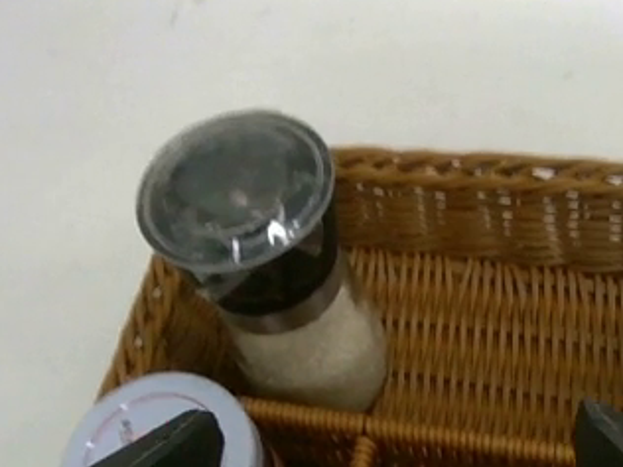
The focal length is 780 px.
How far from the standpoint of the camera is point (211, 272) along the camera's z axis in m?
0.23

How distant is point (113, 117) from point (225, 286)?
278mm

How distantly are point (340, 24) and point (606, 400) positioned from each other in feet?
0.96

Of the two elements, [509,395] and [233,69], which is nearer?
[509,395]

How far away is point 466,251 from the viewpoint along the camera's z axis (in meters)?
0.36

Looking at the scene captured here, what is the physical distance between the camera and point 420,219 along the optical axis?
35.7 centimetres

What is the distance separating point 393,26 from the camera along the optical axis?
487 mm

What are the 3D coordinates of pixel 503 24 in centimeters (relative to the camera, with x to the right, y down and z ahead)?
(11.6, -12.5, 46.9)

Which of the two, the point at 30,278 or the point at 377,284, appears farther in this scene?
the point at 30,278

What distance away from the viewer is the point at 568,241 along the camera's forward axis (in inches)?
13.31

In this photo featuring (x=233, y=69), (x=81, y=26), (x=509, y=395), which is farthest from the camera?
(x=81, y=26)

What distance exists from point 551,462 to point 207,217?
141 mm

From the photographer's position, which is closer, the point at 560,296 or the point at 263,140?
the point at 263,140

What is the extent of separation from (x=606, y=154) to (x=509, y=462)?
20.1 cm

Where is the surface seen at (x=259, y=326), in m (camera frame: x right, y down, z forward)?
(-0.017, 0.032, 0.269)

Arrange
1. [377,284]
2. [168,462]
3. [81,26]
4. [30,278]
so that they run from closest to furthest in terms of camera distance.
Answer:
[168,462], [377,284], [30,278], [81,26]

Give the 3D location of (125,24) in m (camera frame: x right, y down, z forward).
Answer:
(-0.118, -0.133, 0.541)

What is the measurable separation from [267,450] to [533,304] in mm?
153

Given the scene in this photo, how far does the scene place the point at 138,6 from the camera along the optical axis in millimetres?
549

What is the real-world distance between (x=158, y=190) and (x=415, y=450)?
0.412 feet

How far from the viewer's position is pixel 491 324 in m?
0.34

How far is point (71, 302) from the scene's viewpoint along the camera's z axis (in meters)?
0.41

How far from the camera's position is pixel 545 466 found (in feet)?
0.84
